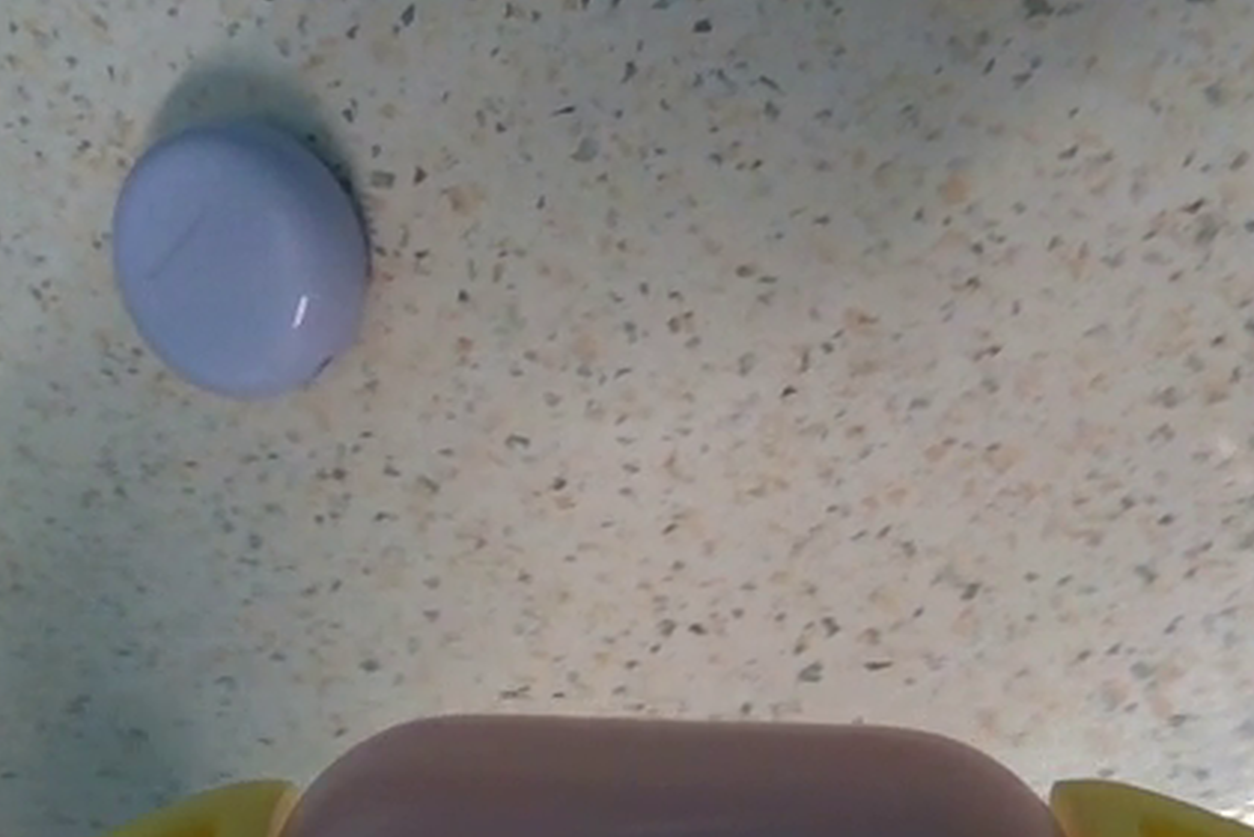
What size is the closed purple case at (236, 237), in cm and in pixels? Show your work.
Real span: about 4.8 cm
Edges: (203, 122), (280, 391)
Span in the image = sqrt((280 - 203)^2 + (391 - 122)^2) = 280 px
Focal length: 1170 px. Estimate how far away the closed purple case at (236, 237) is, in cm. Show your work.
Distance from the camera = focal length * real span / span in the image = 1170 * 4.8 / 280 = 20.1 cm
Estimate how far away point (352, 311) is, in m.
0.204
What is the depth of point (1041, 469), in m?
0.174
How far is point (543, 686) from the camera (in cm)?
22.1
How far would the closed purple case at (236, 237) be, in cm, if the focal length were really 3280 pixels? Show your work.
Distance from the camera = focal length * real span / span in the image = 3280 * 4.8 / 280 = 56.2 cm
